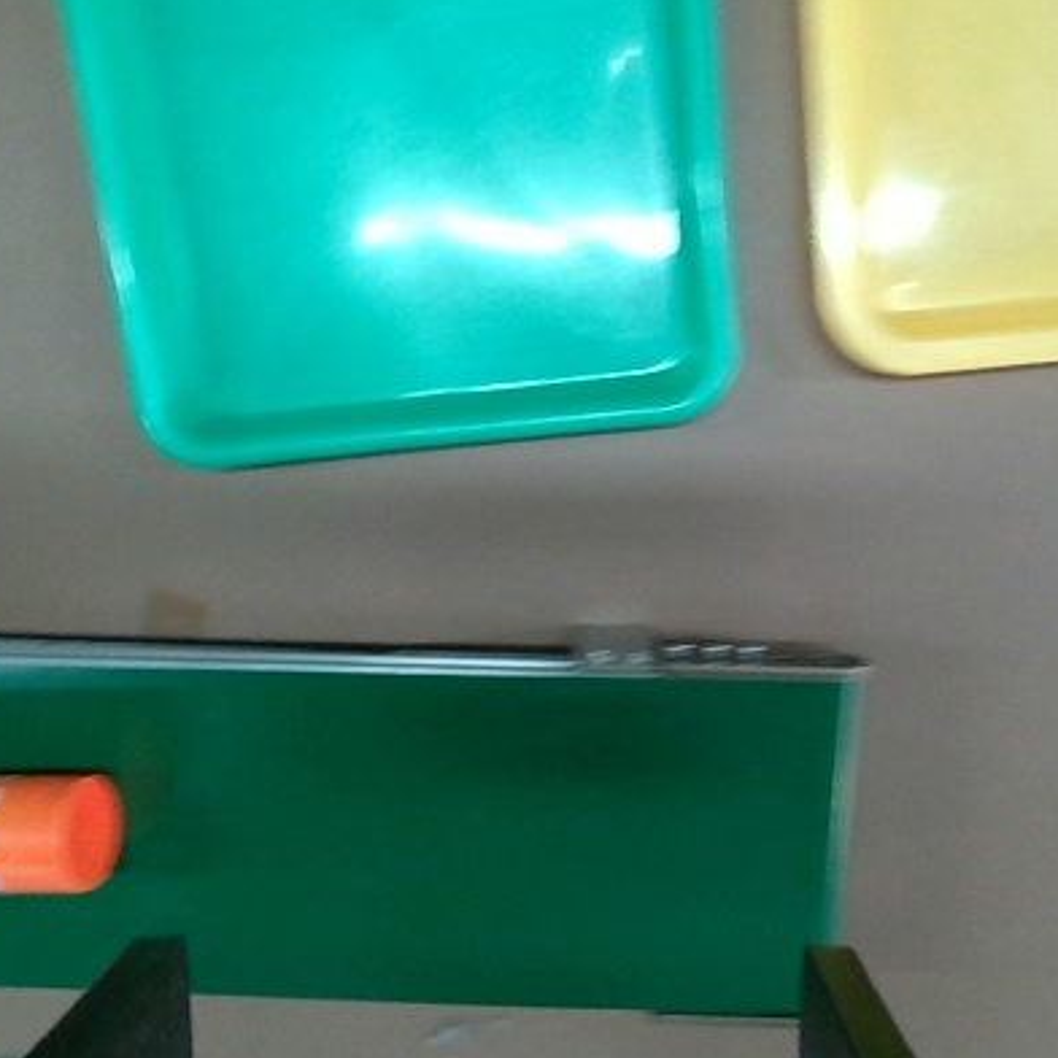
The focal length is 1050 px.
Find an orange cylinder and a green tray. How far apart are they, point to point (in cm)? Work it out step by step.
Orange cylinder: pixel (41, 832), depth ≈ 39.2 cm
Green tray: pixel (600, 824), depth ≈ 42.6 cm
Offset across the image ≈ 21.2 cm
Depth offset = 42.6 - 39.2 = 3.4 cm
Distance = sqrt(offset across the image^2 + depth offset^2) = sqrt(21.2^2 + 3.4^2) = 21.5 cm
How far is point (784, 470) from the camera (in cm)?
45.6
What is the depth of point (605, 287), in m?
0.44
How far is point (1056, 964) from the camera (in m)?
0.51
